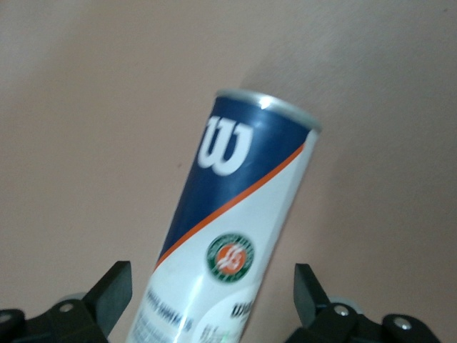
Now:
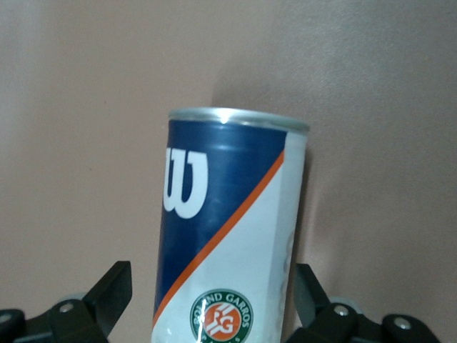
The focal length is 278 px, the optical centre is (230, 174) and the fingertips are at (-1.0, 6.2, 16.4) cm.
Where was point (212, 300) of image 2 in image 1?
[228, 241]
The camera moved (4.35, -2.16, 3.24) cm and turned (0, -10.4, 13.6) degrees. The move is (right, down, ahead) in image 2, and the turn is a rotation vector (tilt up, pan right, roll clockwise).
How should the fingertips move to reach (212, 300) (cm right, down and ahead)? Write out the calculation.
Match in image 1: (228, 241)
Lens distortion: small
With the camera's turn undone = (228, 241) rotated by (0, 10.4, -13.6) degrees = (295, 235)
Disparity in x = 295 - 212 = 83 px
Pixels from centre = 295 - 230 = 65 px
Depth = (focal length * move right - pixels from centre * move ahead) / disparity = (278 * 4.35 - 65 * 3.24) / 83 = (1209.3 - 210.6) / 83 = 998.7 / 83 = 12.0 cm
Right of the camera = (x - centre x) * depth / focal length = (212 - 230) * 12.0 / 278 = -0.8 cm
Down from the camera = (y - centre y) * depth / focal length = (300 - 174) * 12.0 / 278 = 5.4 cm
Offset = (right, down, depth) - fingertips = (-0.8, 5.4, 12.0) - (-1.0, 6.2, 16.4) = (0.2, -0.8, -4.4) cm
Would closing now pinch that exact spot? maybe
